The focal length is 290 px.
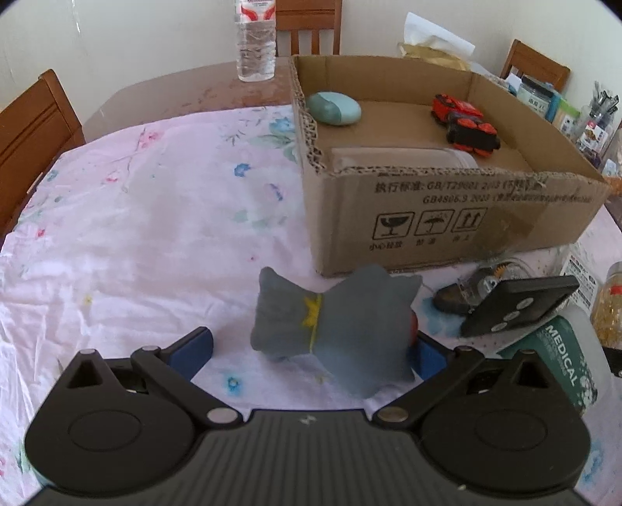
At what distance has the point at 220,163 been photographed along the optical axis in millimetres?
242

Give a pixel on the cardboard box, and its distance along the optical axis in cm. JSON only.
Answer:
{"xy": [446, 217], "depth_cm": 13.9}

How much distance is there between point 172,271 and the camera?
0.171 metres

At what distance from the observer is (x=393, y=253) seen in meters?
0.157

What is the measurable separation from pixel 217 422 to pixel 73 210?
0.272 meters

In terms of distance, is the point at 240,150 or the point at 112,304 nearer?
the point at 112,304

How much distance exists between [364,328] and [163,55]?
1326 mm

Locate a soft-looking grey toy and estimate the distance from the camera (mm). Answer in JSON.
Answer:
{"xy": [334, 325], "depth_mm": 118}

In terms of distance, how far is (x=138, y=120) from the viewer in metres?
0.329

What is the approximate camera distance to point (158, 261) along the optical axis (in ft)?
0.574

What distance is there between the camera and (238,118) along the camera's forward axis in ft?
0.971

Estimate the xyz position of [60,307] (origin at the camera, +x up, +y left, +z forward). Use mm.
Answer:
(-33, 178, 149)

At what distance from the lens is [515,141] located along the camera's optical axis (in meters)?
0.245

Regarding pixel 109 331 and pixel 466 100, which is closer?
pixel 109 331

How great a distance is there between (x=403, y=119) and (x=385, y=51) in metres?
1.084

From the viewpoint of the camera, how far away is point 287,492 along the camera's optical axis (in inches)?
1.50

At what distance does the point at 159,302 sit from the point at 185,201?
0.090 metres

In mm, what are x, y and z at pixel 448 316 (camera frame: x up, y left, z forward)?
(-33, -83, 156)

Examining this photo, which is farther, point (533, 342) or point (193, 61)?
point (193, 61)
